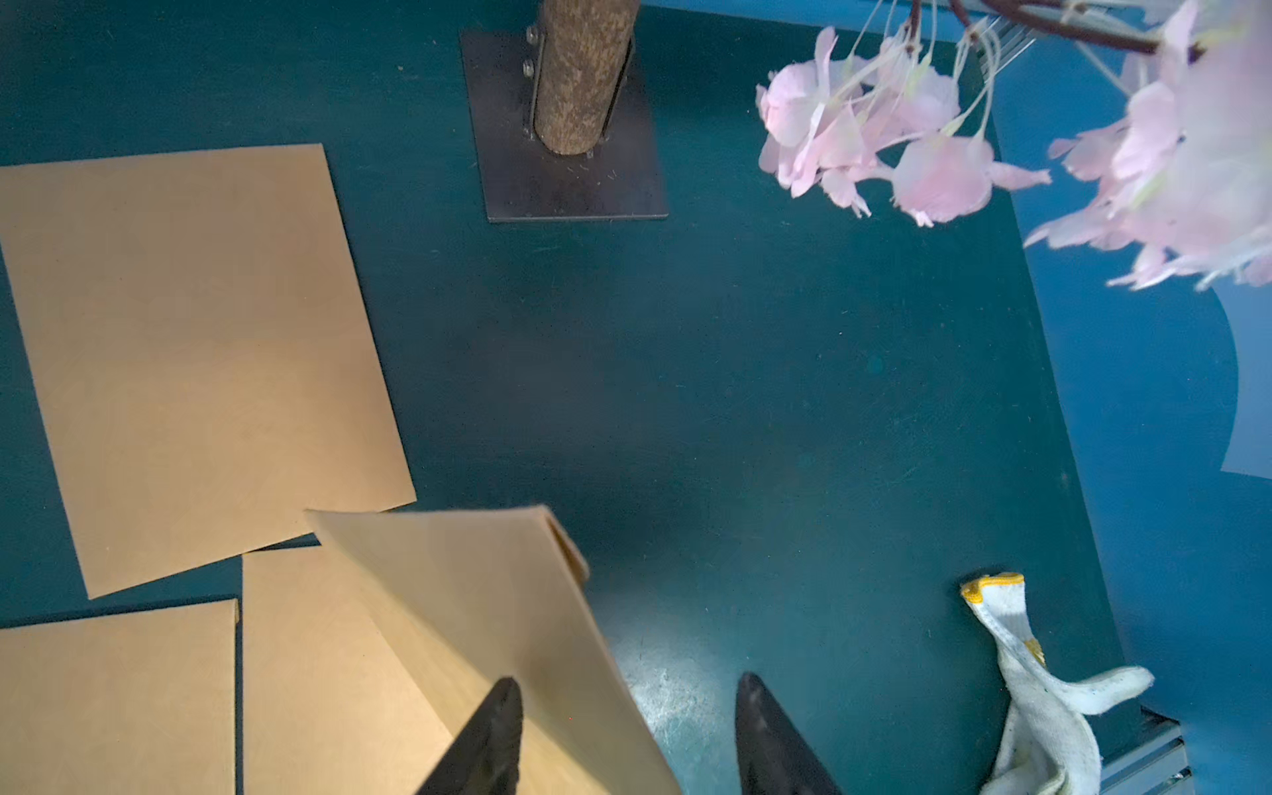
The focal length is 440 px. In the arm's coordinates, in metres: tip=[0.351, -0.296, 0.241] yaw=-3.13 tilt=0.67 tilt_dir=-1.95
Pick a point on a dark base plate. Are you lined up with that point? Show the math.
Dark base plate: at (571, 185)
Where the gripper would land if lowered straight down: (627, 684)
Error right in the image ≈ 0.020 m (measured parallel to the ground, though from here the point appears left of the landing spot)
Error up in the image ≈ 0.262 m
Image right, in the arm's axes = (cos(yaw), sin(yaw)) = (cos(-3.13), sin(-3.13)) = (-1.000, -0.012)
Image up, in the arm's axes = (-sin(yaw), cos(yaw)) = (0.012, -1.000)
Move = error right × image right + error up × image up = 0.020 × (-1.000, -0.012) + 0.262 × (0.012, -1.000) = (-0.017, -0.262) m
Target = tip + move = (0.351, -0.296) + (-0.017, -0.262) = (0.334, -0.558) m
Length of the move = √((-0.017)² + (-0.262)²) = 0.263 m
Lined up (within 0.02 m)? 0.263 ≥ 0.02, so no
